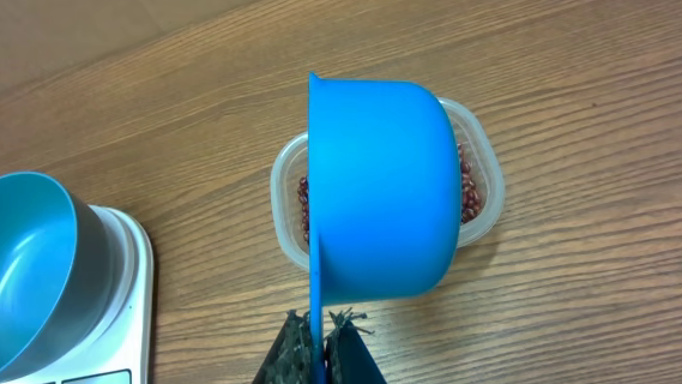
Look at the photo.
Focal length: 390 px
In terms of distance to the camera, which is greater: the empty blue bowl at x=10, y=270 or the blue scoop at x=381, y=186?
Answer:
The empty blue bowl
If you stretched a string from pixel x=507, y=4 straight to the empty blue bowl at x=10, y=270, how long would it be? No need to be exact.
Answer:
Roughly 55 centimeters
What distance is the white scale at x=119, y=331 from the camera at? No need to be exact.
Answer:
Roughly 32 centimeters
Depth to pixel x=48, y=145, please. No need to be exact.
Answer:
Roughly 48 centimeters
